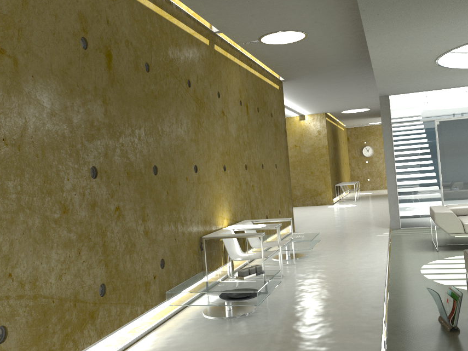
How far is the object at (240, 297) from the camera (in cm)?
462.4
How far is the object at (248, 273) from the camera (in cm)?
496.7
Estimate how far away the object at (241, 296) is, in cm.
462.4
